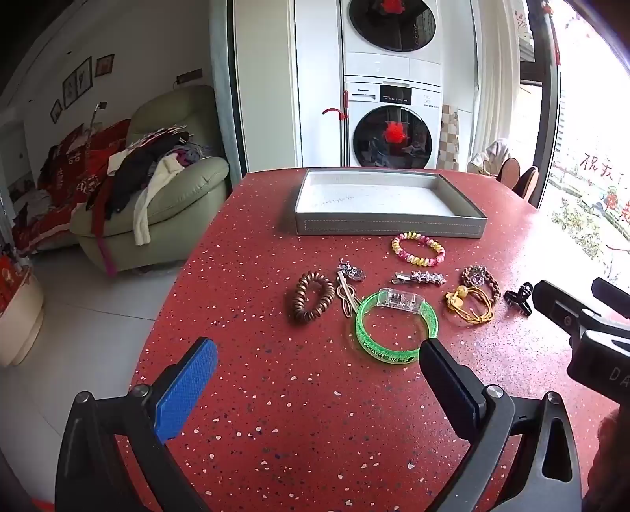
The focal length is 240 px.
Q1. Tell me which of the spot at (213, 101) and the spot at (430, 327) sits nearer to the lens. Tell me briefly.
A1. The spot at (430, 327) sits closer.

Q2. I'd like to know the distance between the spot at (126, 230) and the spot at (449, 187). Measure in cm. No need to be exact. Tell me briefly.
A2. It's about 126 cm.

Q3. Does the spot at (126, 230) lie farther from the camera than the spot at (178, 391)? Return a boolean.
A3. True

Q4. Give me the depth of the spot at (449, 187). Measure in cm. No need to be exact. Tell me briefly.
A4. The spot at (449, 187) sits about 42 cm away.

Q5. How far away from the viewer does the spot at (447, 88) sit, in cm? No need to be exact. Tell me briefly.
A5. 110 cm from the camera.

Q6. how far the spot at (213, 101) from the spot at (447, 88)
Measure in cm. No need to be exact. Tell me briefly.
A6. I get 154 cm.

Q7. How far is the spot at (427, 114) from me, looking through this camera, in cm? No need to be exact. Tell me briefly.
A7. Approximately 112 cm.

